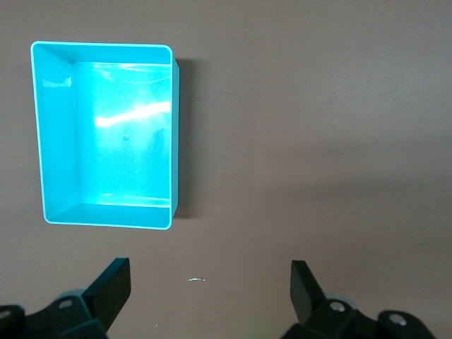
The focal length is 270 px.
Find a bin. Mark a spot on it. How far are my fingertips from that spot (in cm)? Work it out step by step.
Where the fingertips would meet: pixel (211, 276), depth ≈ 16.4 cm
Bin: pixel (106, 134), depth ≈ 57.9 cm
Forward = object depth - fingertip depth = 57.9 - 16.4 = 41.5 cm
Right of the fingertips ≈ -24.9 cm
Down from the fingertips ≈ -14.3 cm
Distance = sqrt(forward^2 + right^2 + down^2) = sqrt(41.5^2 + (-24.9)^2 + (-14.3)^2) = 50.5 cm
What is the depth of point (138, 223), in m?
0.516
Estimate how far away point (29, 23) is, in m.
0.544
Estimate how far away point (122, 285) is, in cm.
14.1
